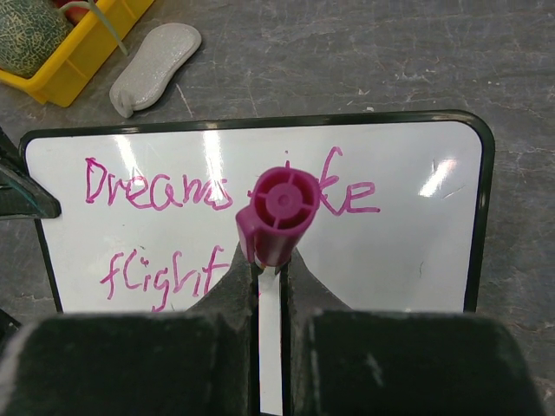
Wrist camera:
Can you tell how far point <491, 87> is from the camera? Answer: 13.1 in
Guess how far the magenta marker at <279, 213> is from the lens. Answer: 2.6 in
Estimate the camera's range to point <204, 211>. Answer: 8.3 in
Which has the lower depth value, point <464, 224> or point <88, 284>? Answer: point <464, 224>
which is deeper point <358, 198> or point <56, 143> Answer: point <56, 143>
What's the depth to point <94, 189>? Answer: 9.0 in
